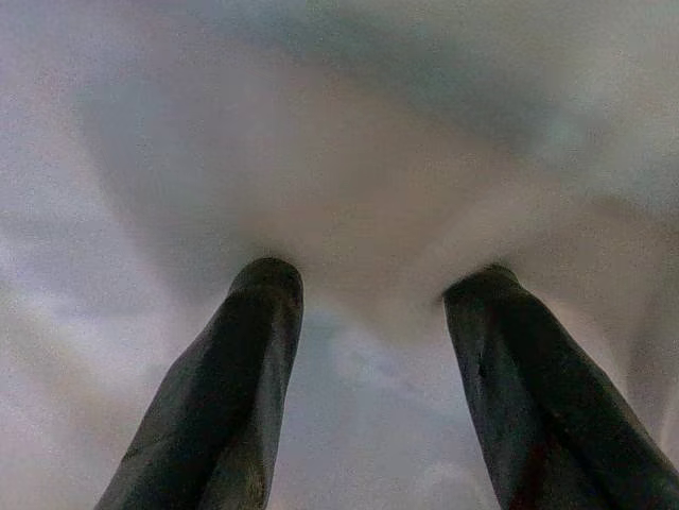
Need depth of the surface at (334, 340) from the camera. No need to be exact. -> Roughly 0.10m from the viewpoint.
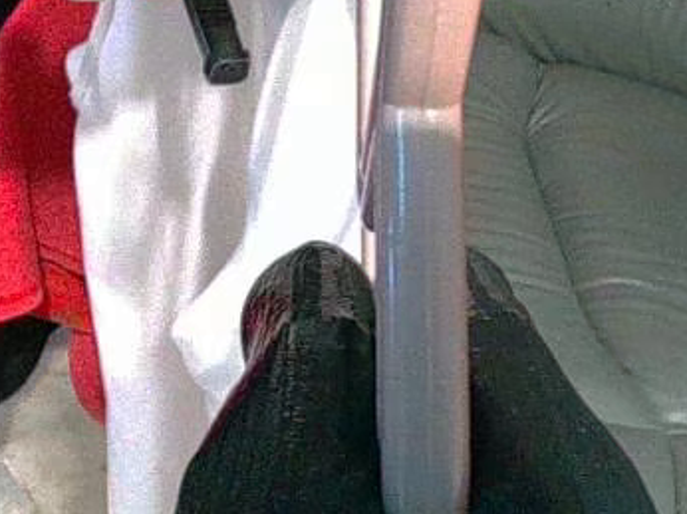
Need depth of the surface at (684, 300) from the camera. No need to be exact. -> Roughly 0.74m from the viewpoint.
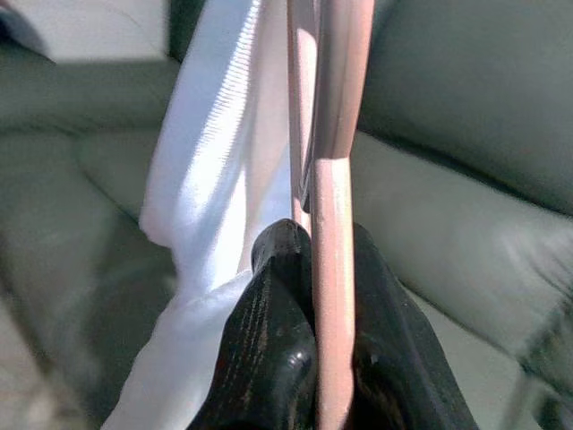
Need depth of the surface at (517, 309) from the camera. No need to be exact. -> Roughly 0.58m from the viewpoint.
